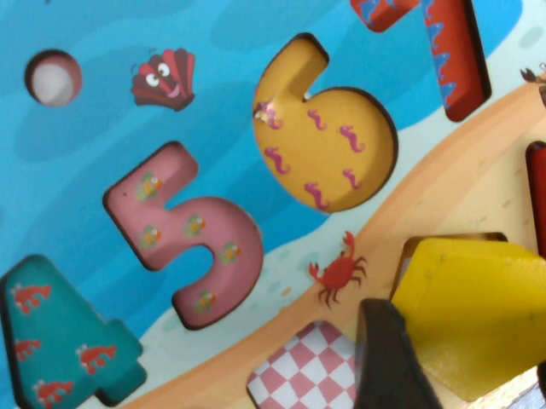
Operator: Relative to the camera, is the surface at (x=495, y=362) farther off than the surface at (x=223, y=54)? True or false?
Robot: false
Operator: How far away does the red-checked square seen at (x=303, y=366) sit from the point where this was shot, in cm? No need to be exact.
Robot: 17 cm
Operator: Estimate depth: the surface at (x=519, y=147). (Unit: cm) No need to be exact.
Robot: 17 cm
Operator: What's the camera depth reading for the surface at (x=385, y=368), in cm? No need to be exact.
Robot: 8 cm
